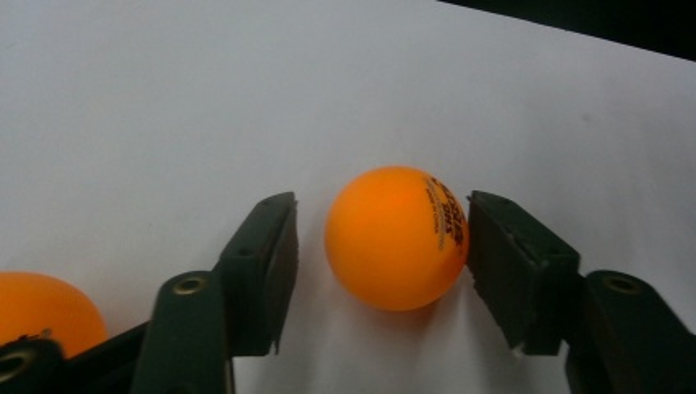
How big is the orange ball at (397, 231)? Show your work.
True size ≈ 3.4 cm
Endpoints: (397, 166), (397, 311)
Size in the image = 311 − 166 = 145 px
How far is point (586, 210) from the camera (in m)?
0.141
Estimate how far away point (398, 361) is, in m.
0.102
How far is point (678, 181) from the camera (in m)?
0.154
